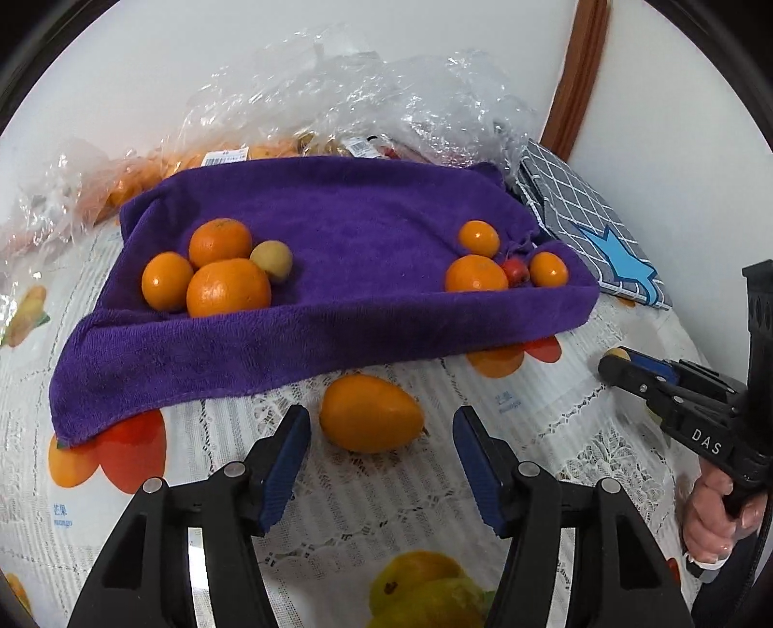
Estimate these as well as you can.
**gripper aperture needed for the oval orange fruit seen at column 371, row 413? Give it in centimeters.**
Something like 4.2 cm.

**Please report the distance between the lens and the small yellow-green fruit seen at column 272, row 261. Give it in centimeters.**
15.4 cm from the camera.

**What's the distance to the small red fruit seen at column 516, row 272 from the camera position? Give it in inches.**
7.4 in.

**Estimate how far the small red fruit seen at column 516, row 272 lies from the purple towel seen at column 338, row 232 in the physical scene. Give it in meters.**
~0.134 m

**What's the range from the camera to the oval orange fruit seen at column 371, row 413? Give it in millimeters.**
The oval orange fruit seen at column 371, row 413 sits about 107 mm away.

